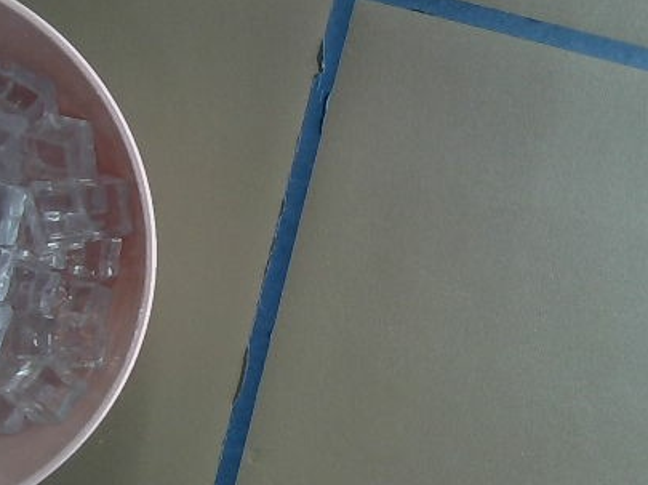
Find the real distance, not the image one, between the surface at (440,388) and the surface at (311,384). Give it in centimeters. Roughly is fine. About 6 centimeters
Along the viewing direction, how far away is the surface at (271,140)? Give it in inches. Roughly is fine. About 14 inches
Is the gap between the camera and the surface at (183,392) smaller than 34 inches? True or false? True
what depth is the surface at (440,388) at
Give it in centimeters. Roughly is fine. About 36 centimeters
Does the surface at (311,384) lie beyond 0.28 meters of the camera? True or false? True
